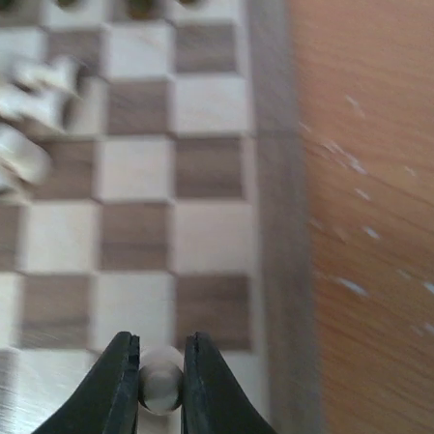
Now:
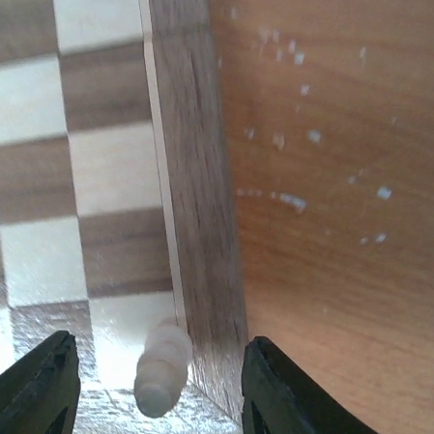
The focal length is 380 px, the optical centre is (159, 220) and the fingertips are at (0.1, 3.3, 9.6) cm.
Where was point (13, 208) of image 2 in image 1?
[111, 258]
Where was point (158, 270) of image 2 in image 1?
[241, 331]
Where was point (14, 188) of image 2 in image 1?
[115, 240]
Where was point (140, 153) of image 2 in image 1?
[235, 225]
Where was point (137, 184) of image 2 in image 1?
[230, 251]
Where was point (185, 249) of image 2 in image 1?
[269, 316]
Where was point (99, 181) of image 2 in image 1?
[195, 244]
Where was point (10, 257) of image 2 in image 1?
[102, 303]
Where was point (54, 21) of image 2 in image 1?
[173, 111]
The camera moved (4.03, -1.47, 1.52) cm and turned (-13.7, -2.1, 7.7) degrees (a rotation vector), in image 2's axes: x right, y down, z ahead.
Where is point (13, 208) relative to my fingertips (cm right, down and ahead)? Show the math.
Match in image 1: (111, 258)
Lens distortion: small
Corrected for the turn = (111, 258) rotated by (13.7, 2.1, -7.7) degrees = (124, 172)
Parallax in x = 124 − 13 = 111 px
Pixels from centre = 124 − 159 = -35 px
Depth = (focal length × move right − pixels from centre × move ahead) / parallax = (380 × 4.03 − (-35) × 1.52) / 111 = (1531.4 − (-53.2)) / 111 = 1584.6 / 111 = 14.3 cm
Right of the camera = (x − centre x) × depth / focal length = (13 − 159) × 14.3 / 380 = -5.5 cm
Down from the camera = (y − centre y) × depth / focal length = (208 − 220) × 14.3 / 380 = -0.5 cm
From the fingertips = (right, down, depth) − fingertips = (-5.5, -0.5, 14.3) − (0.1, 3.3, 9.6) = (-5.6, -3.8, 4.7) cm
Would the fingertips close on that exact spot? no
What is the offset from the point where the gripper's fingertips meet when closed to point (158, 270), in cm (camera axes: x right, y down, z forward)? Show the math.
Match in image 1: (241, 331)
Lens distortion: small
Corrected for the turn = (241, 331) rotated by (13.7, 2.1, -7.7) degrees = (260, 226)
Parallax in x = 260 − 158 = 102 px
Pixels from centre = 260 − 159 = 101 px
Depth = (focal length × move right − pixels from centre × move ahead) / parallax = (380 × 4.03 − 101 × 1.52) / 102 = (1531.4 − 153.52) / 102 = 1377.88 / 102 = 13.5 cm
Right of the camera = (x − centre x) × depth / focal length = (158 − 159) × 13.5 / 380 = 0.0 cm
Down from the camera = (y − centre y) × depth / focal length = (270 − 220) × 13.5 / 380 = 1.8 cm
From the fingertips = (right, down, depth) − fingertips = (0.0, 1.8, 13.5) − (0.1, 3.3, 9.6) = (-0.1, -1.5, 3.9) cm
Would the fingertips close on that exact spot? no
